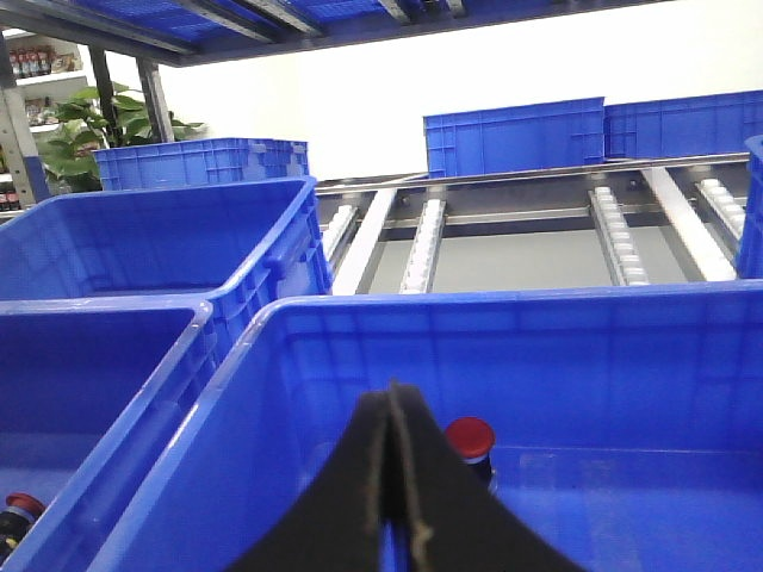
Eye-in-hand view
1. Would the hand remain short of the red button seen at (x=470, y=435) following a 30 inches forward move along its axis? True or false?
False
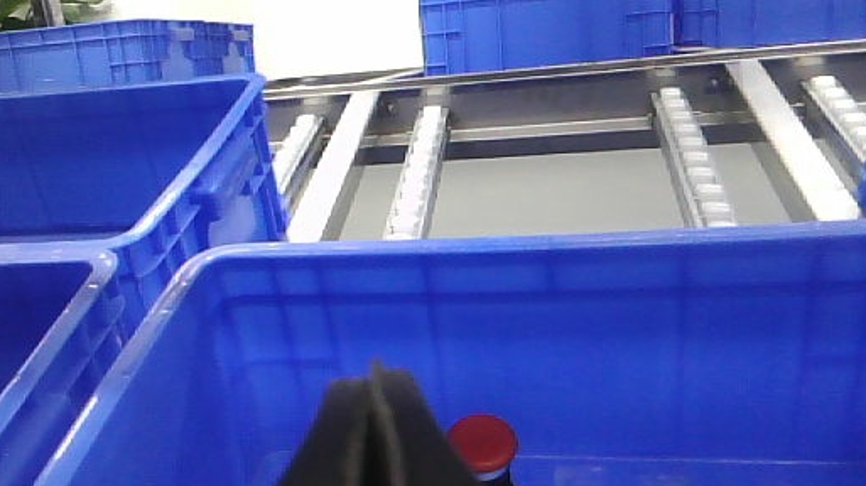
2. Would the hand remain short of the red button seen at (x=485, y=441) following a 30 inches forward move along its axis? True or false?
False
